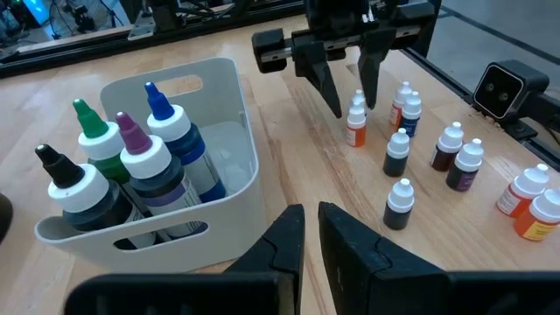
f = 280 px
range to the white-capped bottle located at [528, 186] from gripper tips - 0.184 m
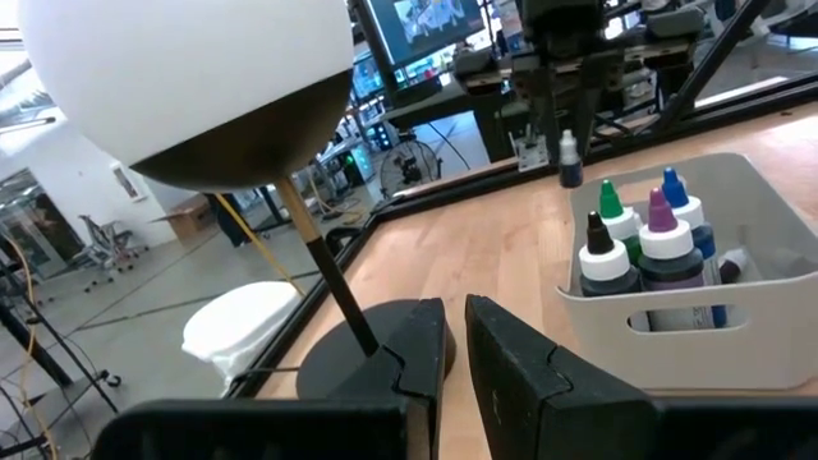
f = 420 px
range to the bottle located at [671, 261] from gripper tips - 0.192 m
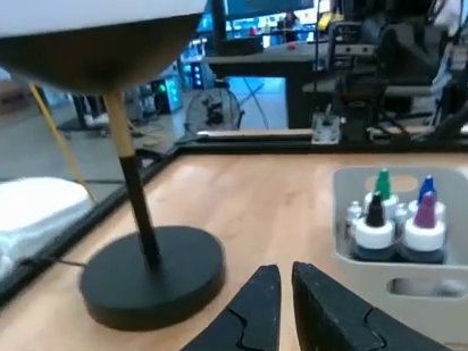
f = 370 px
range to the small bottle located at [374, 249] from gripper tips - 0.185 m
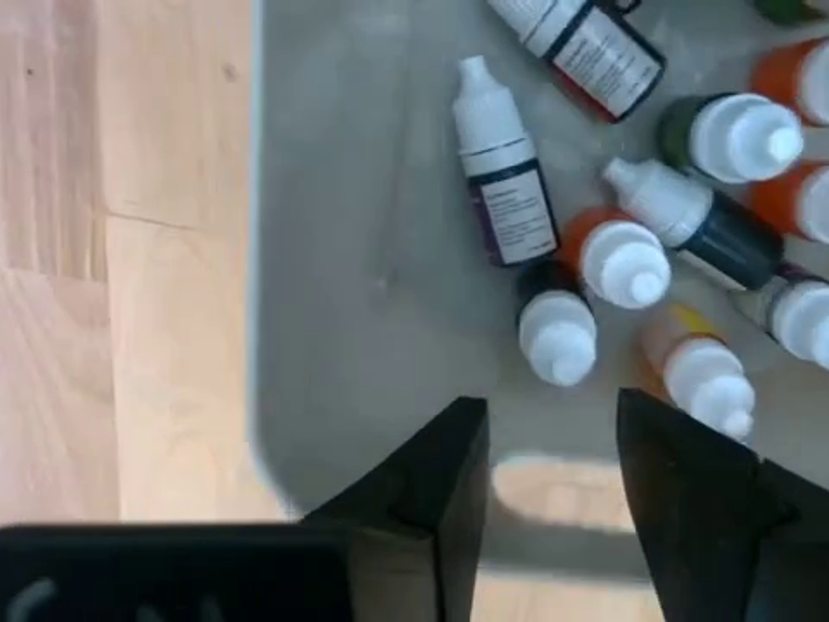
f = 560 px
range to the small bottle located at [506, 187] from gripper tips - 0.050 m
